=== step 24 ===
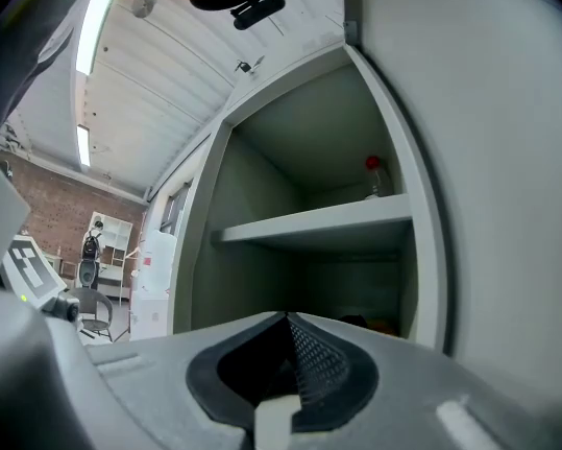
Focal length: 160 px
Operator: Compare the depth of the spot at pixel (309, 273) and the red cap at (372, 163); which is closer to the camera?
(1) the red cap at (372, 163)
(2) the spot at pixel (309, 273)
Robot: 1
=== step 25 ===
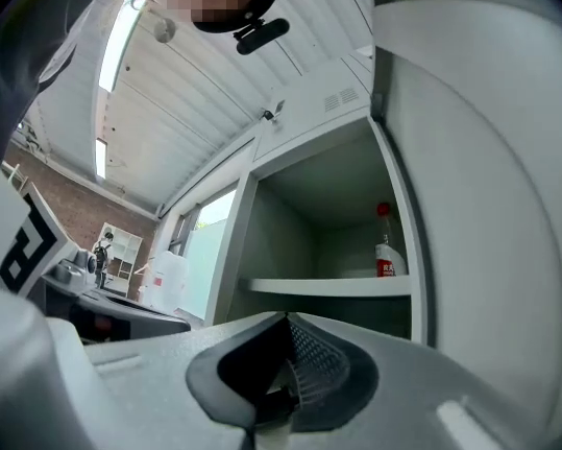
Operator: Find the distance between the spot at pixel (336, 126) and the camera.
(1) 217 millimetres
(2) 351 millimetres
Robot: 1
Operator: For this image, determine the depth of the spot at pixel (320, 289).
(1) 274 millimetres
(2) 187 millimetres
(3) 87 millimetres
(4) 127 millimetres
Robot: 2
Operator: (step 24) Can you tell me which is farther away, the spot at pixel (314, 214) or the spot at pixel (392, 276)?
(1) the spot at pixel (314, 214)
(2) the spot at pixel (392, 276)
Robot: 2
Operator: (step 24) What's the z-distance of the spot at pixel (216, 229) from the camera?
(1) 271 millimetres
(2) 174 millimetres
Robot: 1
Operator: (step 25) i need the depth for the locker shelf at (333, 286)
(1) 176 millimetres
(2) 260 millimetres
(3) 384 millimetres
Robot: 1
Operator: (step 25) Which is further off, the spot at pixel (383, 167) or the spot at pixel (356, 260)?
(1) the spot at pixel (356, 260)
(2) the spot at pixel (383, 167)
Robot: 1
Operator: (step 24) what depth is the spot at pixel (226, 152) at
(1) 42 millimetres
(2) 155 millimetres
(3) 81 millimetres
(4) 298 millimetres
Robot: 4
